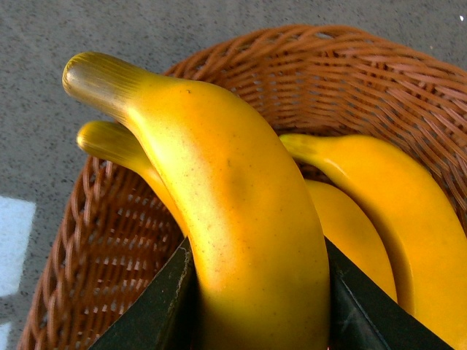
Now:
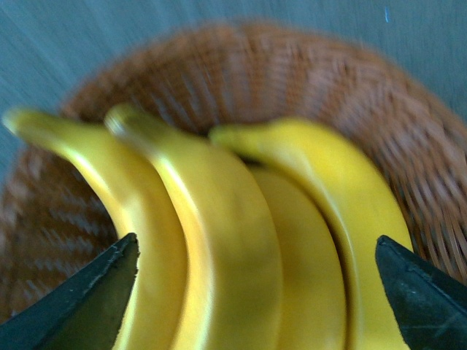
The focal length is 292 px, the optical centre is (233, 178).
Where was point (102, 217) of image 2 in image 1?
[160, 213]
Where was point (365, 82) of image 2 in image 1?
[453, 102]
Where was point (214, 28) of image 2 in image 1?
[300, 29]
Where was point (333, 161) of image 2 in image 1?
[411, 184]
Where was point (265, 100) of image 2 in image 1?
[333, 106]
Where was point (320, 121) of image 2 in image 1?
[389, 134]
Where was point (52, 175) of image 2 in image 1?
[123, 172]
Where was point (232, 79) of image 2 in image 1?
[304, 82]
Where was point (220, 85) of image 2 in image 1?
[290, 87]
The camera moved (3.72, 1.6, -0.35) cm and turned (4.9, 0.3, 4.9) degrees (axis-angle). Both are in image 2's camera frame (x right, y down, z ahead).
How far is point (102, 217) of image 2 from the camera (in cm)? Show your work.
In image 1: (160, 213)
Lens distortion: small
With the camera's turn undone = (160, 213) rotated by (-4.9, -0.3, -4.9) degrees = (162, 245)
Parallax in x = 162 - 102 = 60 px
Pixels from centre = 162 - 233 = -71 px
Depth = (focal length * move right - pixels from centre * move ahead) / parallax = (292 * 3.72 - (-71) * (-0.35)) / 60 = (1086.24 - 24.85) / 60 = 1061.39 / 60 = 17.7 cm
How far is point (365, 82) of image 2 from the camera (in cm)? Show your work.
In image 1: (453, 102)
Lens distortion: small
With the camera's turn undone = (453, 102) rotated by (-4.9, -0.3, -4.9) degrees = (440, 111)
Parallax in x = 440 - 365 = 75 px
Pixels from centre = 440 - 233 = 207 px
Depth = (focal length * move right - pixels from centre * move ahead) / parallax = (292 * 3.72 - 207 * (-0.35)) / 75 = (1086.24 - (-72.45)) / 75 = 1158.69 / 75 = 15.4 cm
